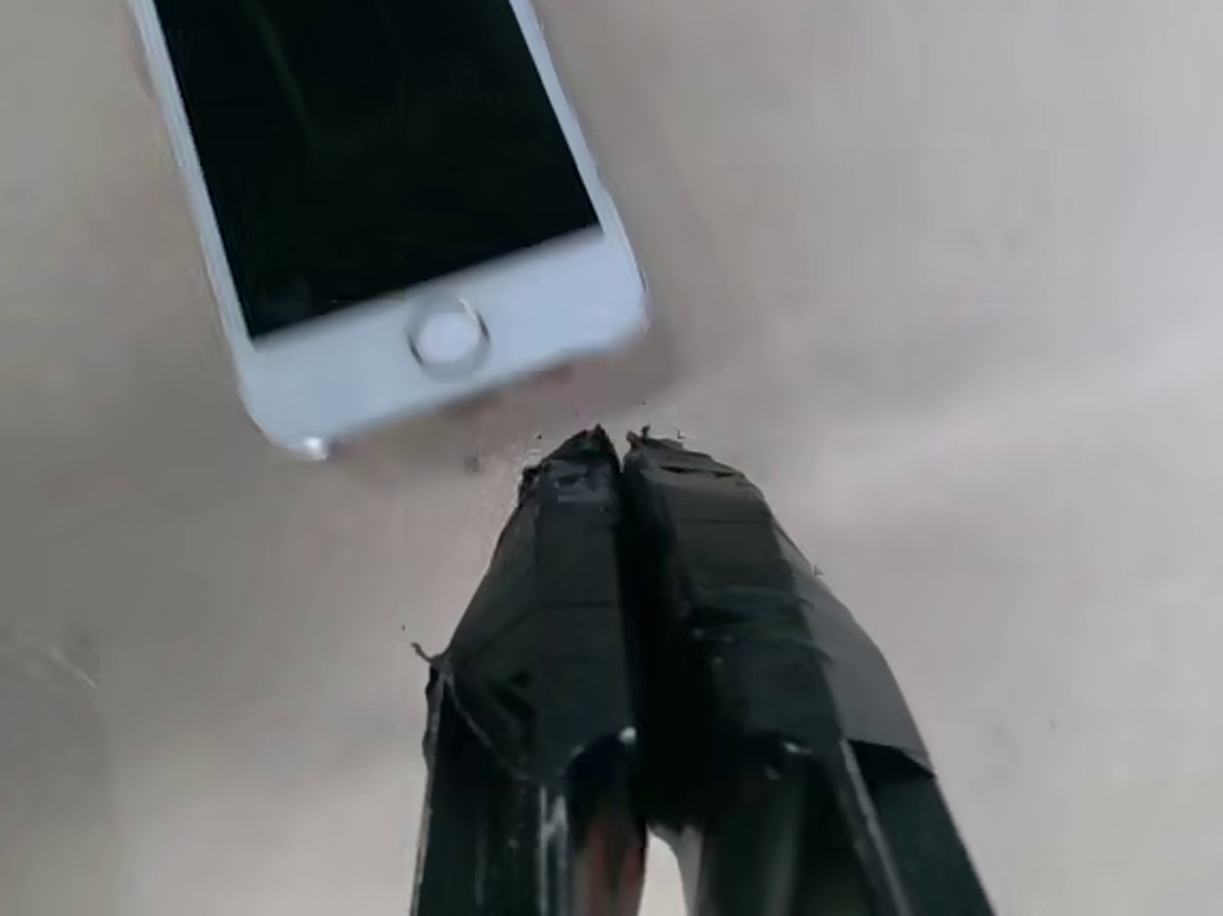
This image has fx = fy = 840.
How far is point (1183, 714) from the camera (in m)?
0.141
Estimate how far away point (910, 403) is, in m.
0.143
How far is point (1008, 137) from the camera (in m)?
0.152
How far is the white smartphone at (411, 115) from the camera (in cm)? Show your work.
Real size ≈ 5.8 cm
Edges: (186, 182), (554, 74)
Apparent size = √((554 - 186)² + (182 - 74)²) = 384 px
Depth = focal length × real size / apparent size = 840 × 5.8 / 384 = 12.7 cm
